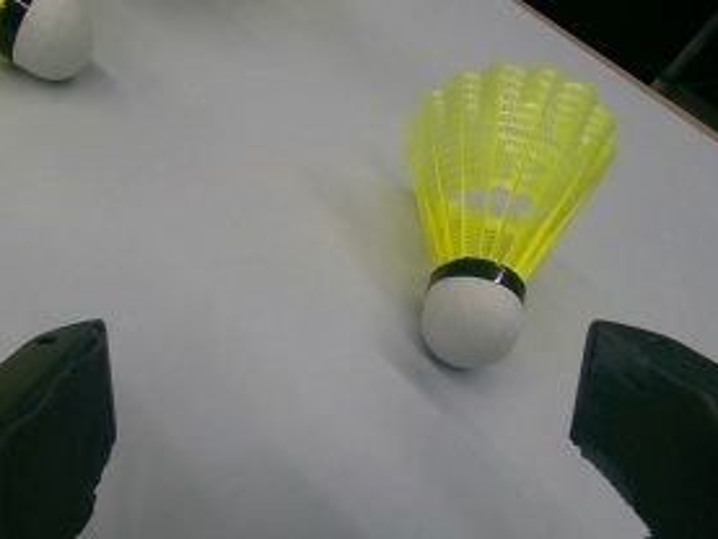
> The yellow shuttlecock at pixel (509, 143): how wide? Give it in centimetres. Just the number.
4.8
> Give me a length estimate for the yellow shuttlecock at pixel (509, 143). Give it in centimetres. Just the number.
7.2
